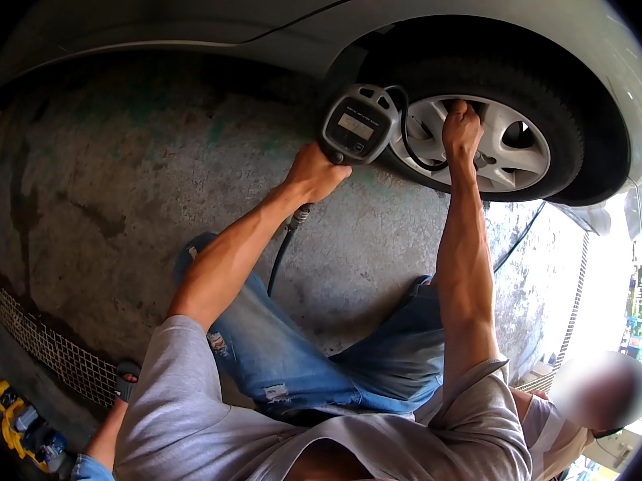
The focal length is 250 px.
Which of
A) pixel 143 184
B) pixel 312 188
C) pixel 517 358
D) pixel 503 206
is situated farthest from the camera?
pixel 517 358

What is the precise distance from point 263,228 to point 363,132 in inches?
7.65

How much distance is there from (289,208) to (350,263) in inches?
16.11

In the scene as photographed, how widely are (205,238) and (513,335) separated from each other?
144.5 cm

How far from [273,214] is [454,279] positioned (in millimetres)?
272

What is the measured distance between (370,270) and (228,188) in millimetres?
483

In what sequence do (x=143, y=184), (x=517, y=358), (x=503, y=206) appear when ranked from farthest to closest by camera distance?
(x=517, y=358) > (x=503, y=206) > (x=143, y=184)

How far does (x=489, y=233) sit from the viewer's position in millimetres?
855

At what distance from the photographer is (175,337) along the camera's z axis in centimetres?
22.8

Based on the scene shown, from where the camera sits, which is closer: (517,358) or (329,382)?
(329,382)

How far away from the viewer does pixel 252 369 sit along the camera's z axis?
360mm

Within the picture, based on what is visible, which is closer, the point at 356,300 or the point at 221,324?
the point at 221,324

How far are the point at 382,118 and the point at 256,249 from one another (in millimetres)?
255

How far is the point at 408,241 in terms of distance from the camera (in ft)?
2.52

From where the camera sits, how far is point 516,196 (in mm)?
540

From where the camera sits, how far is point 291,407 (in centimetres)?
35.0

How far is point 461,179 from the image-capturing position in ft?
1.07

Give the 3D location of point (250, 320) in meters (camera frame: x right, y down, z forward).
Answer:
(-0.115, 0.130, 0.377)

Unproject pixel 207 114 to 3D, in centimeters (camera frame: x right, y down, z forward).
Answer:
(-33.5, -37.5, 60.4)

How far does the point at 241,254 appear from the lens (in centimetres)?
32.4

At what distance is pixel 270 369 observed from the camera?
365mm

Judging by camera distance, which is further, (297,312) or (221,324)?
(297,312)

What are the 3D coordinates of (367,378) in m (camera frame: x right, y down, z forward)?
(0.089, 0.263, 0.411)
